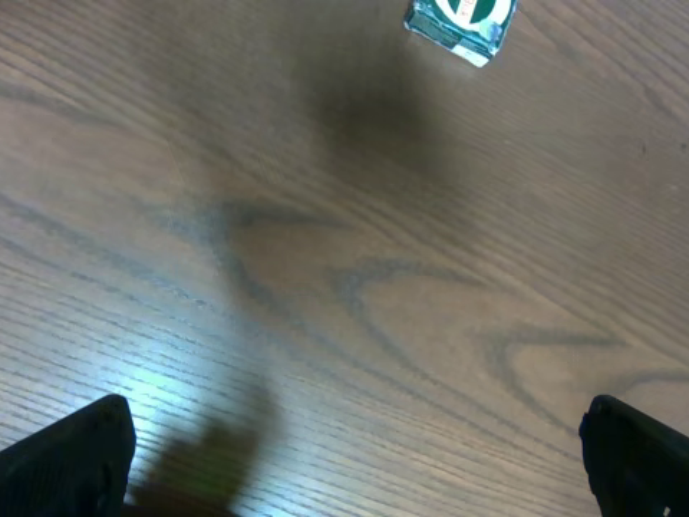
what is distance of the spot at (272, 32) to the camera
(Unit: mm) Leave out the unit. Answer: 286
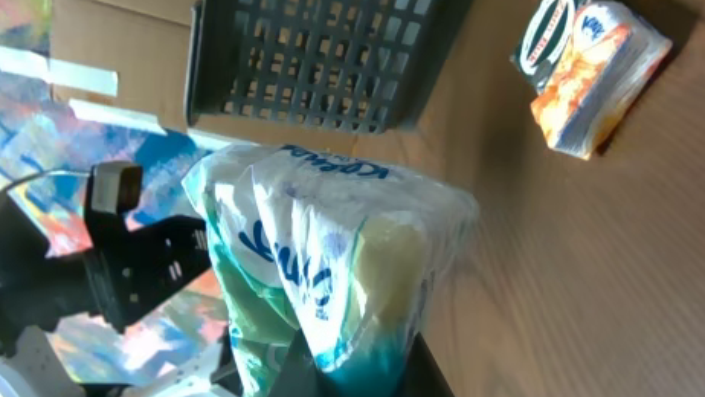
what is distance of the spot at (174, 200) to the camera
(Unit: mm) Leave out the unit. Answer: 1076
